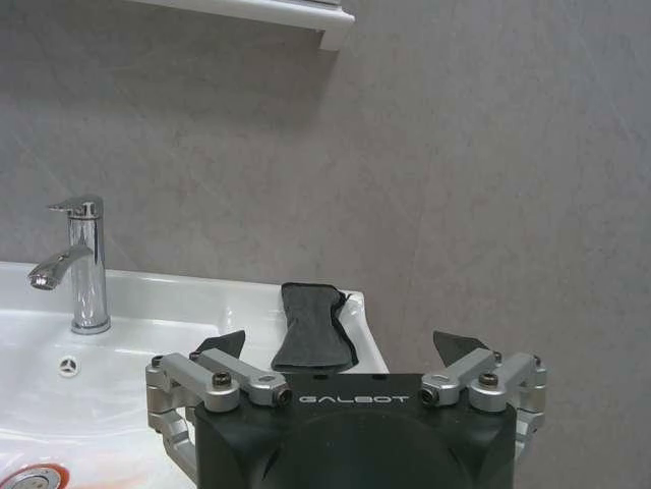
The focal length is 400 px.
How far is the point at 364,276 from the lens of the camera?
64.5cm

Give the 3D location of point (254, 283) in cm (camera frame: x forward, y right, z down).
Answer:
(62.3, -10.2, 5.7)

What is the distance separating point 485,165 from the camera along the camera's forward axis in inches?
24.38

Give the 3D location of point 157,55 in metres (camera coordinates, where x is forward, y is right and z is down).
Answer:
(0.547, -0.226, -0.266)

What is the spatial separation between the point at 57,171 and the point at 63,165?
0.013 metres

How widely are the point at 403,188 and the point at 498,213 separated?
0.165 m

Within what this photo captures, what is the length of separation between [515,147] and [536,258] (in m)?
0.189

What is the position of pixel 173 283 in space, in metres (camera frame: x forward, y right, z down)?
(0.597, -0.221, 0.055)

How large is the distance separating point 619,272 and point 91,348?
0.837 meters

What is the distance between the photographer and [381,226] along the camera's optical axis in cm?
62.9

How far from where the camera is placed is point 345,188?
611 millimetres

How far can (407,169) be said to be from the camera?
611mm

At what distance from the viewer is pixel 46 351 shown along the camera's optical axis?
20.02 inches

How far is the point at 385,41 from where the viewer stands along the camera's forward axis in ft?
1.858

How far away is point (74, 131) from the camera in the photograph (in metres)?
0.560

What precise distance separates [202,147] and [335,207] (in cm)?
21.5

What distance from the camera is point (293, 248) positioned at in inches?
24.57

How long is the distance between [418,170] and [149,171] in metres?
0.404
